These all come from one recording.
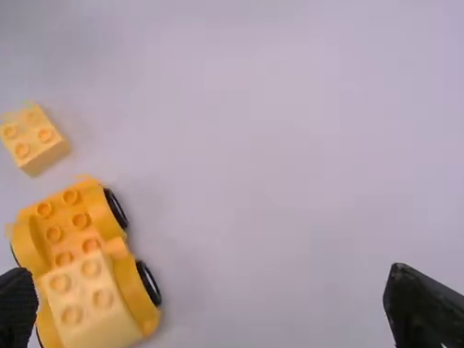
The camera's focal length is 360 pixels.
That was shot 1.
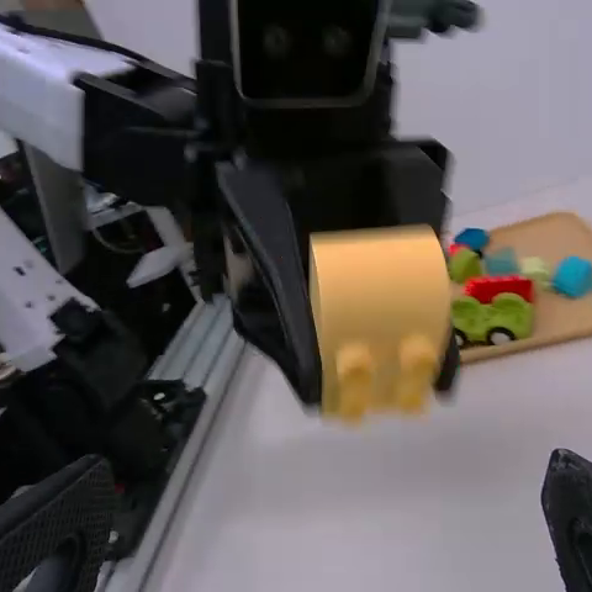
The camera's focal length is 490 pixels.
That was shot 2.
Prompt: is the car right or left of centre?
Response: Right

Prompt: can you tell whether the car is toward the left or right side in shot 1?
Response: Left

